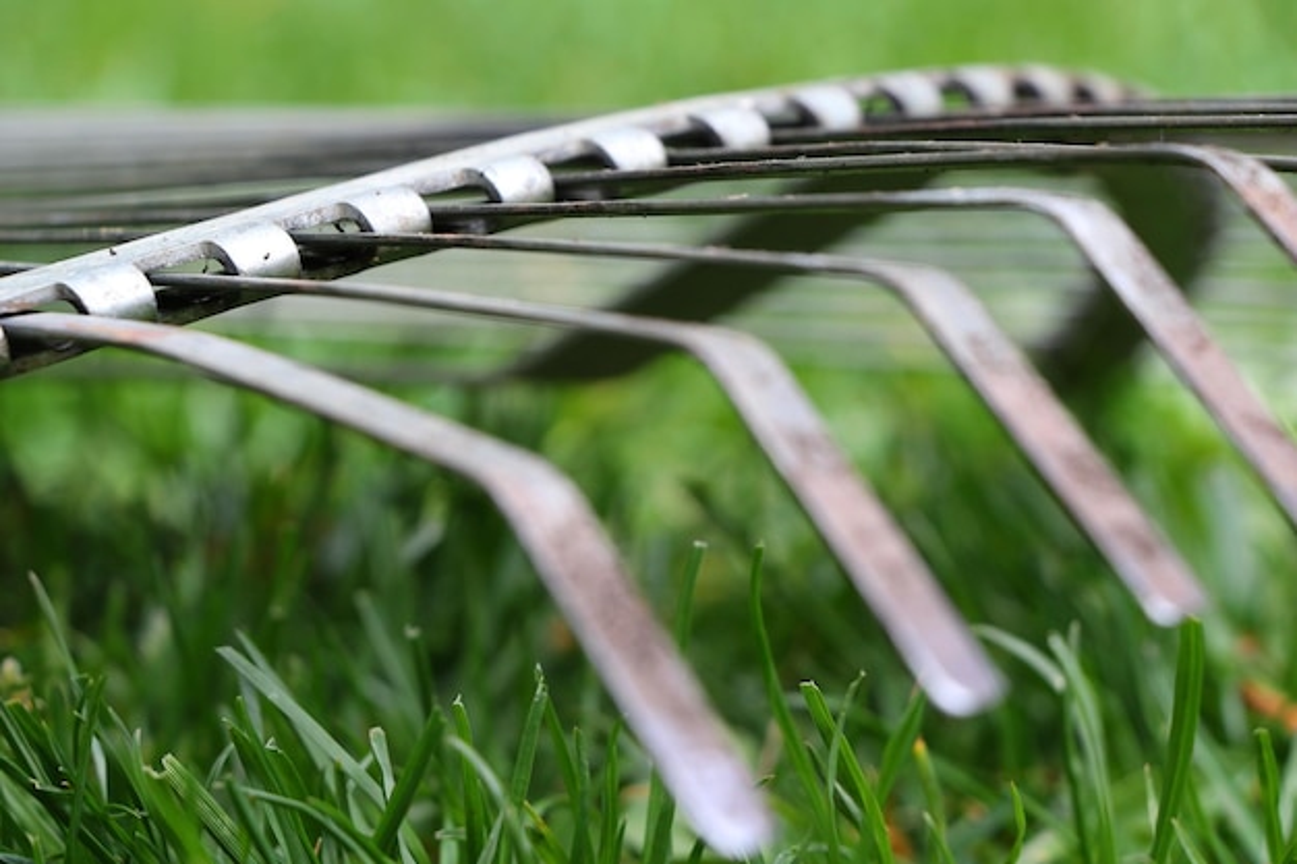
Give your best guess for how wide the grass blade at [409, 784] is. I need it in inches.
Answer: 0.1 inches
How wide must the gripper open to fit around the tall grass blade at [299, 717] in inches?
Answer: 0.1 inches
In three-dimensional space, how far apart are the grass blade at [409, 784] and the tall grass blade at [299, 717] in inches?
Answer: 1.2 inches
Estimate the distance between the camera and the grass blade at [409, 784]. I need it in inches.
Answer: 14.6 inches
